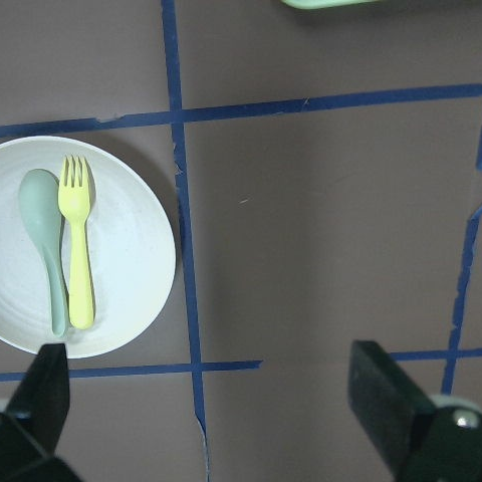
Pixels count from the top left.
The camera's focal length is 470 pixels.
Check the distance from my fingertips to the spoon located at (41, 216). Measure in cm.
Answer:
26.2
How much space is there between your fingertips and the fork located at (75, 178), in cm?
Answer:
25.2
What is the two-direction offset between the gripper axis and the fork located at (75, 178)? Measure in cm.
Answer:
9.5 to the left, then 4.1 up
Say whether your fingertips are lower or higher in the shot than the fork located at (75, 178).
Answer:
lower
